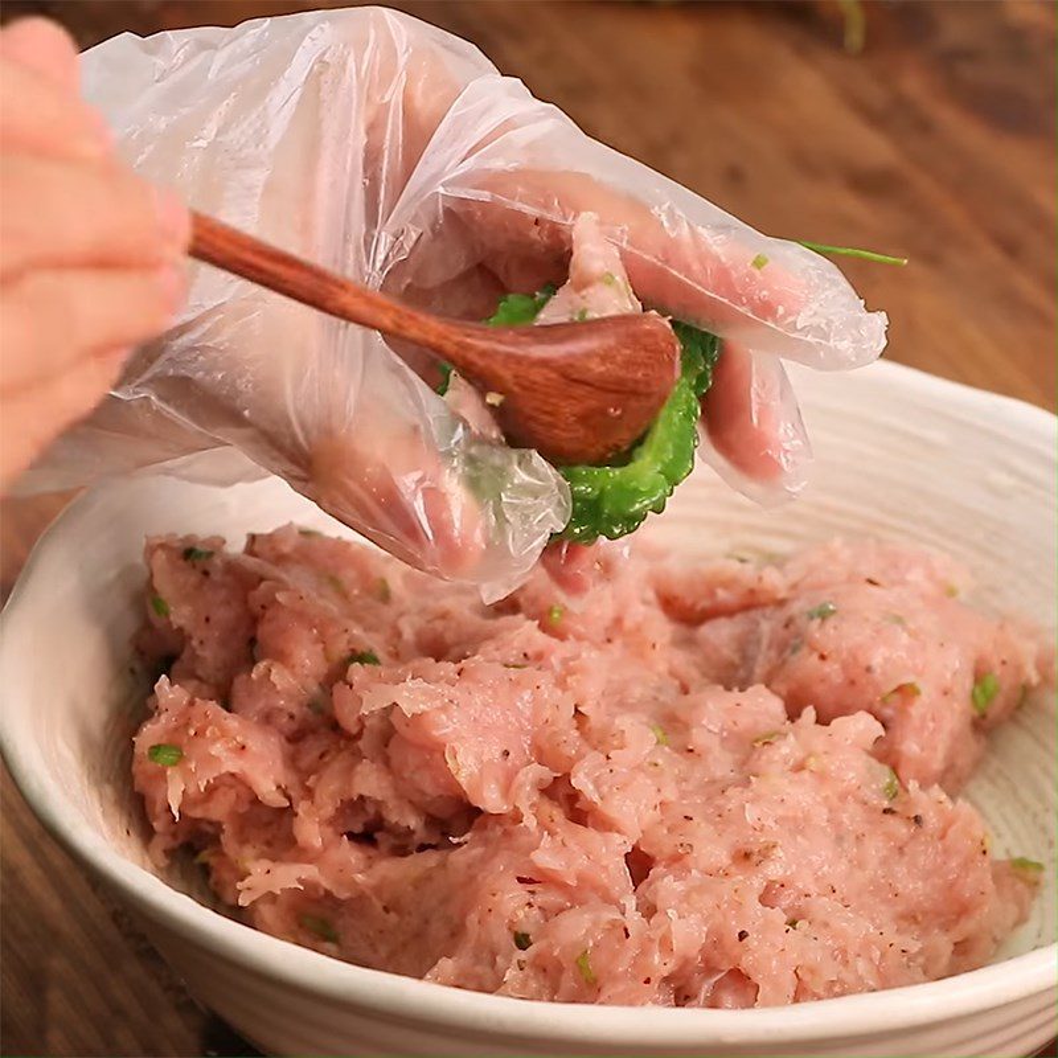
Compare the spoon handle seen at (315, 286) with the pink meat filling seen at (590, 766): which one is closer to the camera? Answer in a sentence.
Answer: The nearer one is the spoon handle.
How far is the chopped green onion seen at (852, 253) to the spoon handle seen at (315, 286)? Answer in a sentence.
Answer: My estimate is 15.2 centimetres.
From this vantage point, how far off is the wooden spoon seen at (503, 364)? Tell me briefly.
Answer: 49.2 centimetres from the camera.
Compare the spot at pixel (501, 546) with the spot at pixel (360, 578): which one is closer to the camera? Answer in a sentence.
Answer: The spot at pixel (501, 546) is closest.
How far is the wooden spoon seen at (503, 364) located from the pink meat filling seen at (590, 766)? Tell me briefly.
Answer: Close to 9.5 centimetres.
How far is the spot at pixel (501, 546) from the plastic glove seen at (439, 241)? Answer in a sentence.
Answer: It's about 9.1 centimetres.
distance camera the plastic glove seen at (439, 241)
Tell me briefly.
Answer: Around 56.1 centimetres.
